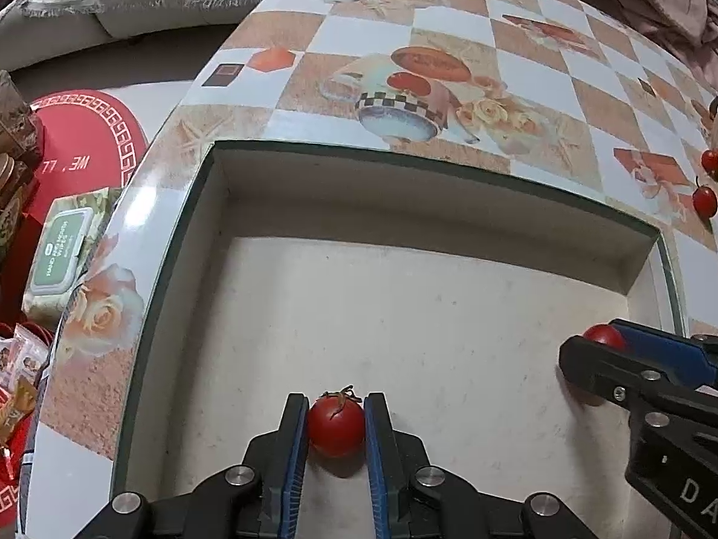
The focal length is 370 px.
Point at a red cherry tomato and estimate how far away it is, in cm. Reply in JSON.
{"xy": [335, 418], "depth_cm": 11.3}
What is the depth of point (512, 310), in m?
0.146
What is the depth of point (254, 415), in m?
0.130
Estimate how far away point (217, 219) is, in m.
0.149
